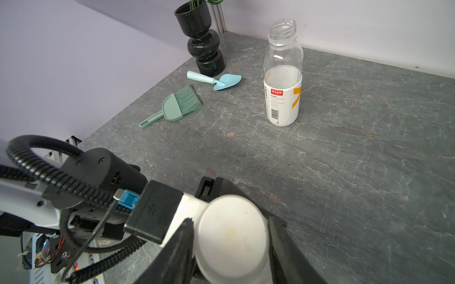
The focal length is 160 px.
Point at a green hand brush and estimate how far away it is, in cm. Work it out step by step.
Position in the image: (182, 103)
Opposite edges: (140, 127), (196, 95)
Apparent size = √((196 - 140)² + (127 - 95)²) = 64 px
Physical size ≈ 19.2 cm
Depth = focal length · physical size / apparent size = 160 · 19.2 / 64 = 48.0 cm
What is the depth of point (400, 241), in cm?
21.1
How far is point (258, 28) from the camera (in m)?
0.604
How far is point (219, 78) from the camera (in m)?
0.522
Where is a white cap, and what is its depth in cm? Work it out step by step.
Position in the image: (231, 235)
Opposite edges: (194, 239), (268, 239)
Apparent size = 268 - 194 = 74 px
Physical size ≈ 3.7 cm
Depth = focal length · physical size / apparent size = 160 · 3.7 / 74 = 8.0 cm
